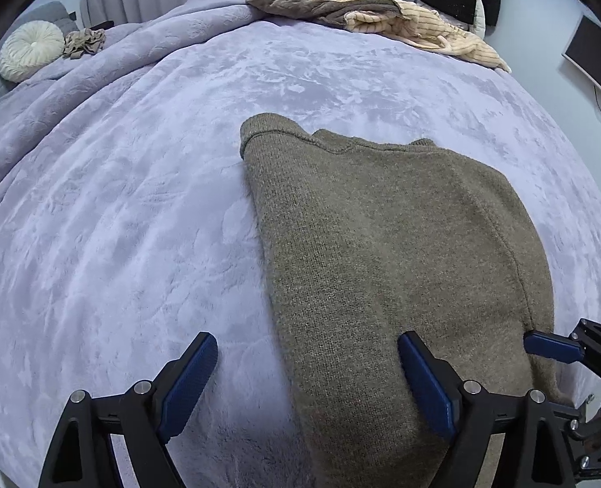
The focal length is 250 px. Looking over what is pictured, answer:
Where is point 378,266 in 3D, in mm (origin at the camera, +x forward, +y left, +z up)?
(114, -36, -10)

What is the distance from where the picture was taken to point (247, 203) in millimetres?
172

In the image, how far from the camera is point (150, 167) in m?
0.193

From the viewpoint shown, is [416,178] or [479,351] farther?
[416,178]

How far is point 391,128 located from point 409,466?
287 mm

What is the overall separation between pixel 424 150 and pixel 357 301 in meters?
0.141

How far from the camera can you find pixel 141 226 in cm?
16.0

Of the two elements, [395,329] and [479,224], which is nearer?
[395,329]

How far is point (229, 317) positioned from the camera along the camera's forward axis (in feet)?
0.432

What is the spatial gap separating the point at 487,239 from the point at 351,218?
93 mm

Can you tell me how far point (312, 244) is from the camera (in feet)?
0.364

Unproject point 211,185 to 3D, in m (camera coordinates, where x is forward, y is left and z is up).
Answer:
(0.179, 0.067, 0.044)

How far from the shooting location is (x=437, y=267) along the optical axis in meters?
0.122

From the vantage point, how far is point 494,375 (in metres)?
0.092

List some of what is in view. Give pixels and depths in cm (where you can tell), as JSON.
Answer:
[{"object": "round white cushion", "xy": [31, 48]}, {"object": "olive-brown knitted sweater", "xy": [385, 240], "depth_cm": 12.8}, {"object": "lavender blanket", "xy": [118, 231], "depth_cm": 15.7}]

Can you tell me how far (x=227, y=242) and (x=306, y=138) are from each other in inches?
3.37

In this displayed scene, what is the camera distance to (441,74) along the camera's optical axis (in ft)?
1.116

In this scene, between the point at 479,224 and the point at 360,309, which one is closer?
the point at 360,309
